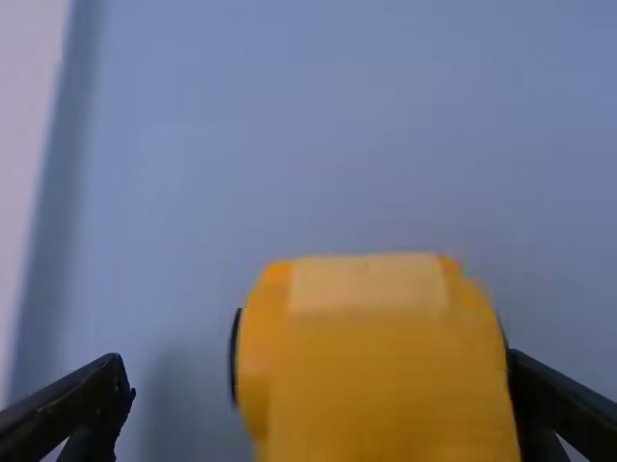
Judge whether the yellow car @ (385, 366) lies more than 4 cm away from the camera.
Yes.
Please tell me the depth of the point at (419, 101) as seen from the camera. (in cm) Leave out the unit.
13.7
distance from camera to the point at (432, 226) in cm? Leave out the unit.
12.1
What distance is the point at (89, 291) from the camera at in cm? Leave out the unit.
12.2
Which of the two, the point at (37, 398) or the point at (343, 117), is further from the camera?
point at (343, 117)
Next, the distance between the point at (89, 291) and the yellow car @ (385, 366). (in cm) Leave out the unit.
10.1
Distance of the point at (395, 32) from the lens in cm? Leave out the unit.
14.9
Give the 3D distance separating the point at (395, 32) and the point at (66, 81). (in cm) Leave out the unit.
13.6
